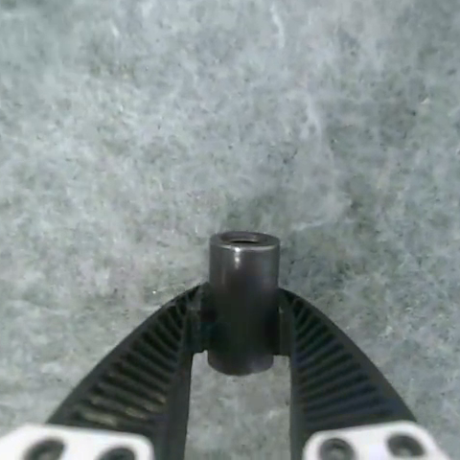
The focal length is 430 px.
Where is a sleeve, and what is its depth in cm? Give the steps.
Pixel: (243, 264)
Edge pixels: (210, 303), (278, 303)
Size in the image = 278 - 210 = 68 px
Real size ≈ 1.9 cm
Depth = focal length * real size / size in the image = 430 * 1.9 / 68 = 12.0 cm
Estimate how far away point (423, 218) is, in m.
0.138
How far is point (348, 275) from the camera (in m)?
0.138
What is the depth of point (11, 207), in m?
0.130
